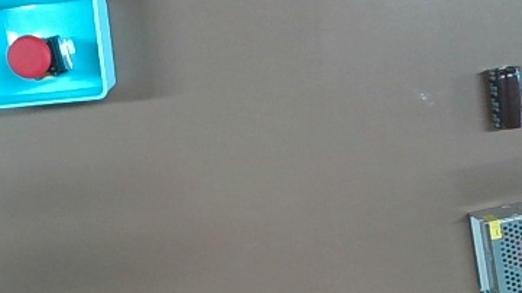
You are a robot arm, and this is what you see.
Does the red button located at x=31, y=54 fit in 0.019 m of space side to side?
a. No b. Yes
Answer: a.
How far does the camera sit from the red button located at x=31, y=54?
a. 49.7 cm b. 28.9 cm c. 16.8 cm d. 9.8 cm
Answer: a.
